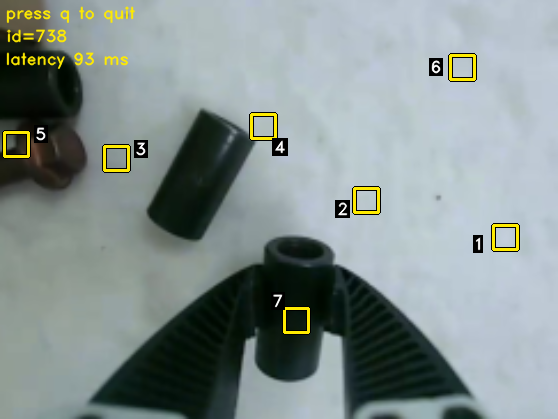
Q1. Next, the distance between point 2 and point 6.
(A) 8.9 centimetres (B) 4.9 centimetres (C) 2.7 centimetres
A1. B

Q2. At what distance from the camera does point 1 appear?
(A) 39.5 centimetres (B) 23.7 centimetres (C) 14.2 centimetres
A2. C

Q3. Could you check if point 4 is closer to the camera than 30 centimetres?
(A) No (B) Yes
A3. B

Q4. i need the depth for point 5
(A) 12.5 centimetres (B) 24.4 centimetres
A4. A

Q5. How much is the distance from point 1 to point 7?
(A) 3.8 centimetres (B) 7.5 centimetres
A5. B

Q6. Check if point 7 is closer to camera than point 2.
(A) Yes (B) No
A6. A

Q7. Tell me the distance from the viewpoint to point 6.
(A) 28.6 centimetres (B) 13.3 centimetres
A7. B

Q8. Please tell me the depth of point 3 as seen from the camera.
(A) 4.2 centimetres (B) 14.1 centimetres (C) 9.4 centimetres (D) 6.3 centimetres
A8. B

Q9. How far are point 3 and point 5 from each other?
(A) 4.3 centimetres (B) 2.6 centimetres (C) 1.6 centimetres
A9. B

